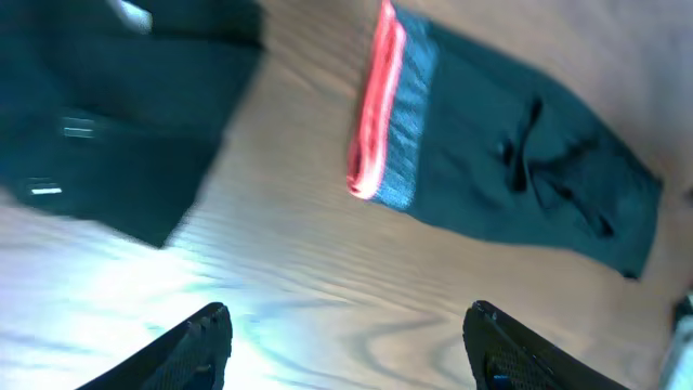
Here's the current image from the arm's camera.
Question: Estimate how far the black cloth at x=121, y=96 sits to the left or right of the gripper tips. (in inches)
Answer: left by 5.5

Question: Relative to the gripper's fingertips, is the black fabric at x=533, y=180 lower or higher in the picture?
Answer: higher

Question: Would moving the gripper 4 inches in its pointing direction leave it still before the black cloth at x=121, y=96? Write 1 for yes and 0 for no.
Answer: 1

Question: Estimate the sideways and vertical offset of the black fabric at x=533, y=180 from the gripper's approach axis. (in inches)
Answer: right by 8.1 and down by 3.4

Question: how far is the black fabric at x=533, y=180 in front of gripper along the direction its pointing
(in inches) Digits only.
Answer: 11.4

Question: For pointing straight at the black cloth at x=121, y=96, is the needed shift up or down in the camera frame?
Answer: up

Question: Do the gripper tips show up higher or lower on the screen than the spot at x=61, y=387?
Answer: higher

